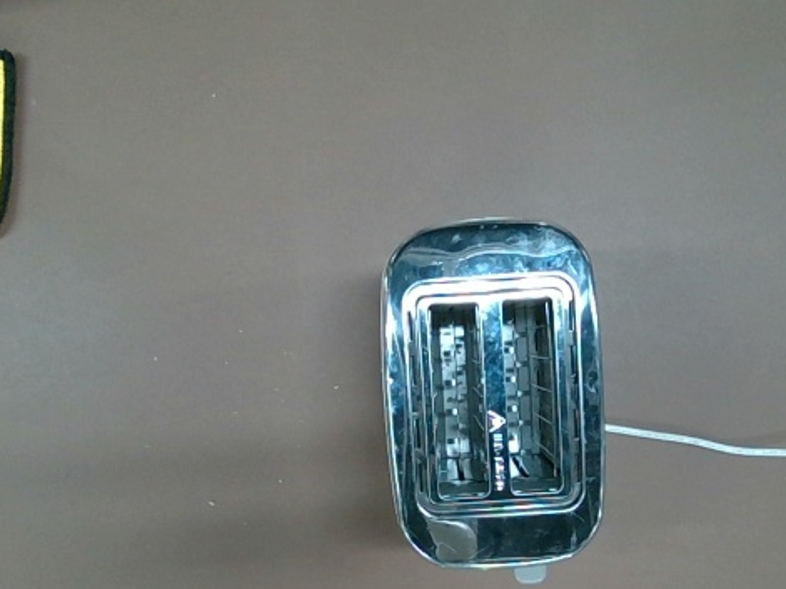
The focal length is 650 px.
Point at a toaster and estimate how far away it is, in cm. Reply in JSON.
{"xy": [494, 394], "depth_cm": 46.1}
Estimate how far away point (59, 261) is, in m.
0.63
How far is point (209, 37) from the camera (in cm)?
61.8
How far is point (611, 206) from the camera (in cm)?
62.2
